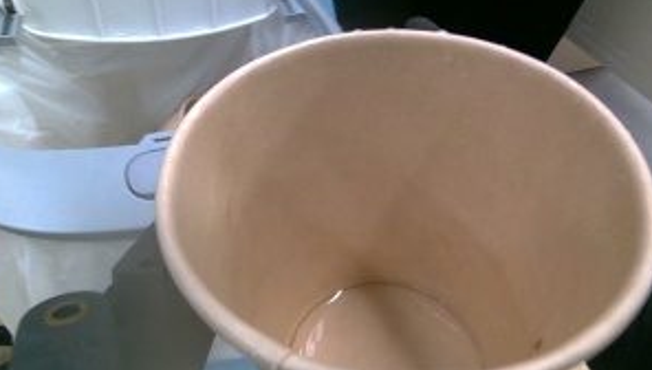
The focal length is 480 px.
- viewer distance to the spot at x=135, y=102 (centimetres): 34
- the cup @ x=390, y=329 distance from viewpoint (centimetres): 14
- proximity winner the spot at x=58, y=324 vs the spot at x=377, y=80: spot at x=58, y=324
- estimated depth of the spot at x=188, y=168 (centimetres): 7
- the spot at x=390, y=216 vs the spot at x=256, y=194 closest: spot at x=256, y=194
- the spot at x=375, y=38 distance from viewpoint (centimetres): 9
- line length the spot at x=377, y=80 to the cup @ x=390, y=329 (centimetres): 8
